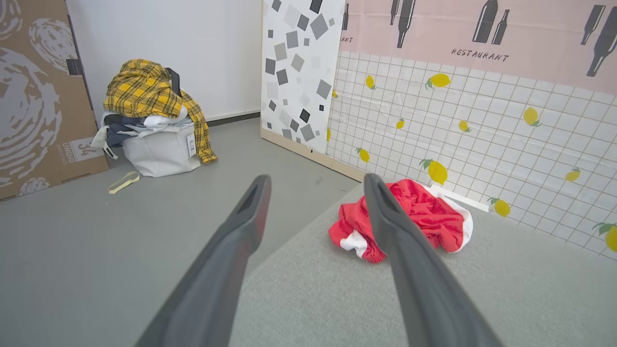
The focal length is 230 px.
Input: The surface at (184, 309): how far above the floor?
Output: It's 22.7 cm up.
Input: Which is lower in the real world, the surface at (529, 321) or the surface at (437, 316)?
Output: The surface at (529, 321) is lower.
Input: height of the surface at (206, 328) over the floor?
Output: It's 22.3 cm up.
